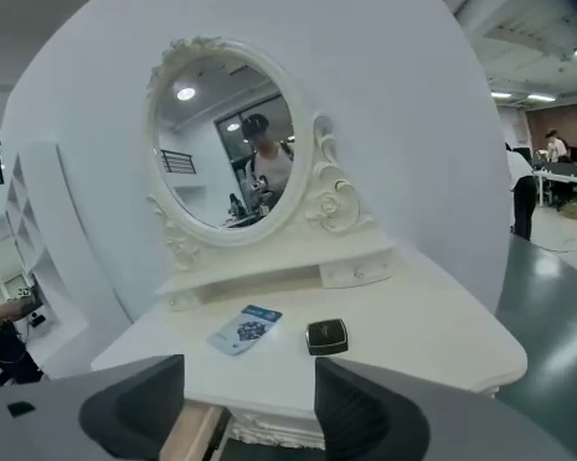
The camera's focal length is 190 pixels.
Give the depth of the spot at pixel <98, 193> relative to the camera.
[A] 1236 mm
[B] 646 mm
B
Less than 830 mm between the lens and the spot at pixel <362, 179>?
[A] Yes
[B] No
A
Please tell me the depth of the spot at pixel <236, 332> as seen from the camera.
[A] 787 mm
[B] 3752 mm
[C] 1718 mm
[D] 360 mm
D
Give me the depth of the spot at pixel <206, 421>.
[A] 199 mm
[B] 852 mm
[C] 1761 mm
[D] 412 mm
A
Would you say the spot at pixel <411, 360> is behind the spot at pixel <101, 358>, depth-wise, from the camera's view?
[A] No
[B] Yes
A
